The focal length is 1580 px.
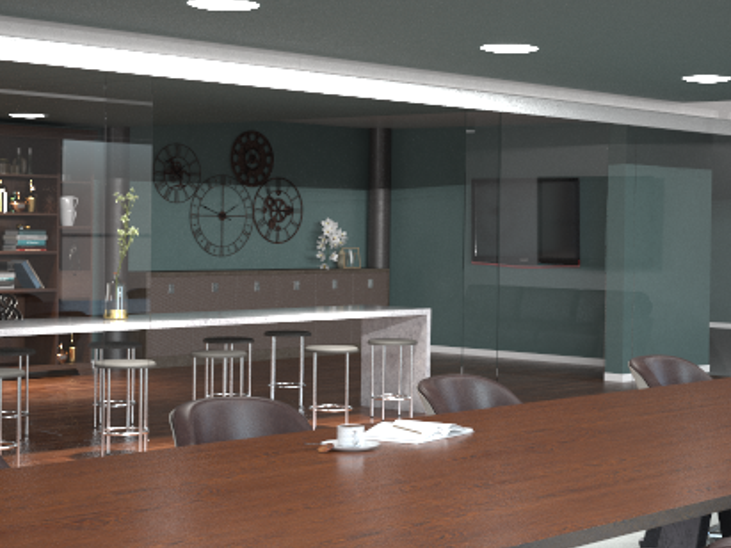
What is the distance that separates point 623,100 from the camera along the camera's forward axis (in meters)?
9.09

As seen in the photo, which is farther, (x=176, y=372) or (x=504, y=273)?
(x=176, y=372)

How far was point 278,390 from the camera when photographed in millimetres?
12006

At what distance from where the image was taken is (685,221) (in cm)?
977

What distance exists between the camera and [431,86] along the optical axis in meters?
8.02

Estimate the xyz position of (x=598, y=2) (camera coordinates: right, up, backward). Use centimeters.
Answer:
(79, 93, -532)

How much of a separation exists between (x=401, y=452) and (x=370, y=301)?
460 inches

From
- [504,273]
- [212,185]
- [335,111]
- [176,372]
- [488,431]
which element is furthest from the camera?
[212,185]

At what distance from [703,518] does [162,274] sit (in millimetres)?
9791

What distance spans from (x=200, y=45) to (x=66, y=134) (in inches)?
28.8

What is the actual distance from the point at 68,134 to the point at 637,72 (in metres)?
2.81

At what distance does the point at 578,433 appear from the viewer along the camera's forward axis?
425cm

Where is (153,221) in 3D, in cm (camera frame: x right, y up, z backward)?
(-185, 47, -1418)

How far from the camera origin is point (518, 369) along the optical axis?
8624 mm

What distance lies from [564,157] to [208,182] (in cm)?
629

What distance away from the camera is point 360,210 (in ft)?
52.5

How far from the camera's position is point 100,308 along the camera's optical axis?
6.66 meters

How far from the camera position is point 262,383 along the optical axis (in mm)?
12532

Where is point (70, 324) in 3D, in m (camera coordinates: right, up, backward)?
(-1.18, -0.20, -6.56)

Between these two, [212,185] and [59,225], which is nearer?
[59,225]

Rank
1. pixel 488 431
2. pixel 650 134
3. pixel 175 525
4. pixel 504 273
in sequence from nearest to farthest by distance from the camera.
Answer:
pixel 175 525 → pixel 488 431 → pixel 504 273 → pixel 650 134

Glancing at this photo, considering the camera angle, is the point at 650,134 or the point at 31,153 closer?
the point at 31,153

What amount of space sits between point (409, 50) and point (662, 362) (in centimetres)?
185
